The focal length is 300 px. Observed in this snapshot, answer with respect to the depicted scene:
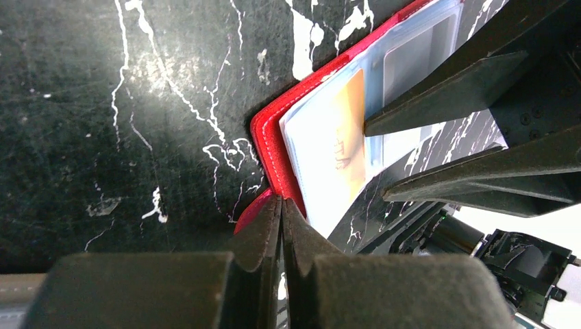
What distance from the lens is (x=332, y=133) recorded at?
0.478 ft

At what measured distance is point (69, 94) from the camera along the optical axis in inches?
2.93

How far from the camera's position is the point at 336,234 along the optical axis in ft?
0.732

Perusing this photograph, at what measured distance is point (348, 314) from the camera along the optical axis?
0.030 meters

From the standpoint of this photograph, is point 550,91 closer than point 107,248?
No

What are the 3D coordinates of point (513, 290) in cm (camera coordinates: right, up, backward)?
(24.7, -13.3, -31.7)

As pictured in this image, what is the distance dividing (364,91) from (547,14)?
2.95 inches

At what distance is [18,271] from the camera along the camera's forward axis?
0.279 feet

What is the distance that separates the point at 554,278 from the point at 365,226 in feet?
0.724

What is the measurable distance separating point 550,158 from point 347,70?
86 millimetres

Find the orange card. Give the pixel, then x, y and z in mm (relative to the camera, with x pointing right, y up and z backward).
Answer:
(346, 137), at (32, 16, -157)

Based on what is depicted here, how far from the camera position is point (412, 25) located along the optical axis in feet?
0.520

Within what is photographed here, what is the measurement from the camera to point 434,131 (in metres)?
0.266

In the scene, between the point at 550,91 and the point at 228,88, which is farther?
the point at 550,91

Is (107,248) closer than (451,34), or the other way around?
(107,248)

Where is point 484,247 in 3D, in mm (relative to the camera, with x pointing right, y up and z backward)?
(250, -100, -368)

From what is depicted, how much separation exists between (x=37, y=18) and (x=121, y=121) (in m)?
0.030

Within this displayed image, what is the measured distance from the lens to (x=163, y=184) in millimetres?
104
